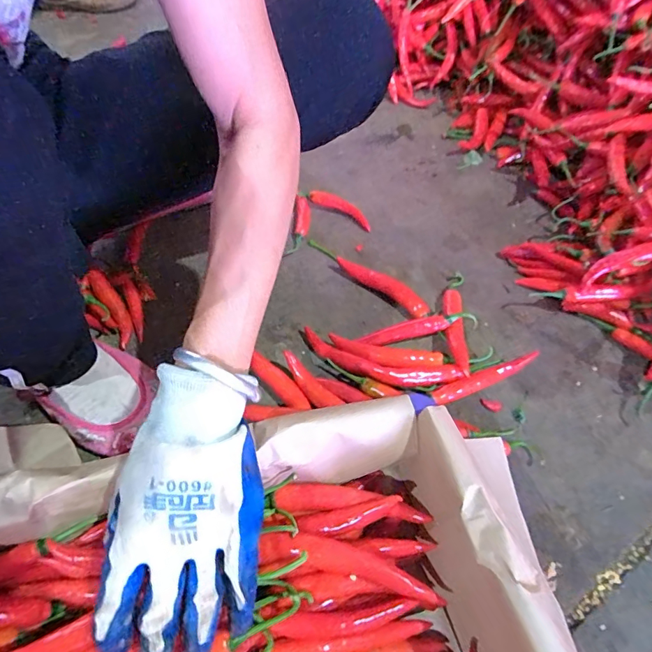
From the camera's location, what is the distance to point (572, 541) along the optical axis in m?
0.40

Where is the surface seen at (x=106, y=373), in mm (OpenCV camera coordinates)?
(-217, 47, 433)

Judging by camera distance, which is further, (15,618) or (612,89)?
(612,89)

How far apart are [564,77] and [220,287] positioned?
0.70 meters

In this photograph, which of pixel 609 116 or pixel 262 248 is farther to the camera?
pixel 609 116

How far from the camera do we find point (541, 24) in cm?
74.0

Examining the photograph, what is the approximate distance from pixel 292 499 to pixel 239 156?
264 millimetres

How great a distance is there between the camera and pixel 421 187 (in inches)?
27.48

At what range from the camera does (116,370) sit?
441 millimetres

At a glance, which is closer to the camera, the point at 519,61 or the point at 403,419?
the point at 403,419

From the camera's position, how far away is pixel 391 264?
0.60 m

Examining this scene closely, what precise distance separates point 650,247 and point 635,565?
346mm

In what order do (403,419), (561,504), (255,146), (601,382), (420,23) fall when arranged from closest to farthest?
(255,146) < (403,419) < (561,504) < (601,382) < (420,23)

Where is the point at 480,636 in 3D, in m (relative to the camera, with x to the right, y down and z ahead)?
(0.106, 0.214, 0.301)

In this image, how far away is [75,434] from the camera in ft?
1.40

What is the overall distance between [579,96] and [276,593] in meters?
0.78

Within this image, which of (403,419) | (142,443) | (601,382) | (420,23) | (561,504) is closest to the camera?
(142,443)

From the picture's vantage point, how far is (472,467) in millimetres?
310

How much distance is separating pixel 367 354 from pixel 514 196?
1.299 ft

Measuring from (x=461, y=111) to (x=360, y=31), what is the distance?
46.3 centimetres

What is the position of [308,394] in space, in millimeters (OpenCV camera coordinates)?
(-19, 73, 468)

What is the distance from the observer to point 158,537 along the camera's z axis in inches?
9.69

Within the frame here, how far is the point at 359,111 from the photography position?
1.416 feet
